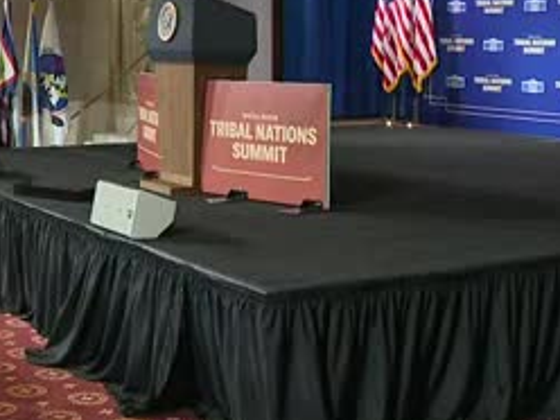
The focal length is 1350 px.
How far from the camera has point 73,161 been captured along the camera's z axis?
23.6ft

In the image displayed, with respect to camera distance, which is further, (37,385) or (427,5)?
(427,5)

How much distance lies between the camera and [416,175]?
675cm

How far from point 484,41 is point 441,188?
468 cm

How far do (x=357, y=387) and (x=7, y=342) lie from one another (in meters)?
1.98

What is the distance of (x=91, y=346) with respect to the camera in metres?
4.82

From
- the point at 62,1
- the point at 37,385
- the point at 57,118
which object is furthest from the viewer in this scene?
the point at 62,1

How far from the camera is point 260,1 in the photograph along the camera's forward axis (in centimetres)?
1048

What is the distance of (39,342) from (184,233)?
1.02 m

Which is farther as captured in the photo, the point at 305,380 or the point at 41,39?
the point at 41,39

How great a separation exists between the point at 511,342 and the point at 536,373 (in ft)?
0.56

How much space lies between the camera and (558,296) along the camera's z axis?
4.26 meters

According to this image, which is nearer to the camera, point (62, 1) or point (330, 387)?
point (330, 387)

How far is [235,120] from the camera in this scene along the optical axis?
5299mm

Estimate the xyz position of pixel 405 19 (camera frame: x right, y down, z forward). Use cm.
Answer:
(101, -154, 1094)

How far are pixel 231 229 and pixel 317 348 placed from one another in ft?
3.65

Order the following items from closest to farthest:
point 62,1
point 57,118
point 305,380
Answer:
point 305,380 → point 57,118 → point 62,1

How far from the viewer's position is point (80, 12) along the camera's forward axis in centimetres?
1226

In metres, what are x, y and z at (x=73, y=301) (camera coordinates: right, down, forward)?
(-0.75, 0.33, 4.92)

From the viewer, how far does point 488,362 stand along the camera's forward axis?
410cm

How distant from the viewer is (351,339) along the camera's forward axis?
3.75 meters

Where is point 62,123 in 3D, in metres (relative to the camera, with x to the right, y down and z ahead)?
(-1.65, -0.66, 10.15)

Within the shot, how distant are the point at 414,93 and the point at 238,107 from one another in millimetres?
6289
